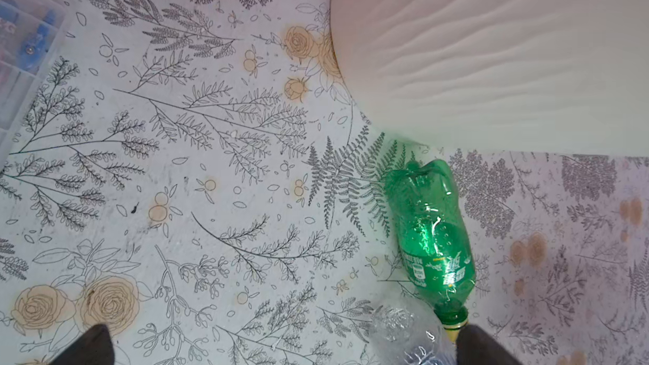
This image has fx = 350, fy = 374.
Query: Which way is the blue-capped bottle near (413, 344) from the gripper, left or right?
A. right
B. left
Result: A
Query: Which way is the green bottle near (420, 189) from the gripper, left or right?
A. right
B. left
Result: A
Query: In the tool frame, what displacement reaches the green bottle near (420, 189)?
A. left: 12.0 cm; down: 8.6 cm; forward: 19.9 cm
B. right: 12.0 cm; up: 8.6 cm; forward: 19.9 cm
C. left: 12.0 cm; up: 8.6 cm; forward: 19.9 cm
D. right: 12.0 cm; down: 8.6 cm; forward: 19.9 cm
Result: D
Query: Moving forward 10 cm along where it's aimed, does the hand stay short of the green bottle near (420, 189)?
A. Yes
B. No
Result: A
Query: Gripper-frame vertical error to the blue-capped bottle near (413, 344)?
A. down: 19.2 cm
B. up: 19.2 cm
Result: A
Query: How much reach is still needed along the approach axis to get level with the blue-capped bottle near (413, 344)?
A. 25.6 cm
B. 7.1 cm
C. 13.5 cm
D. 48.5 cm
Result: C
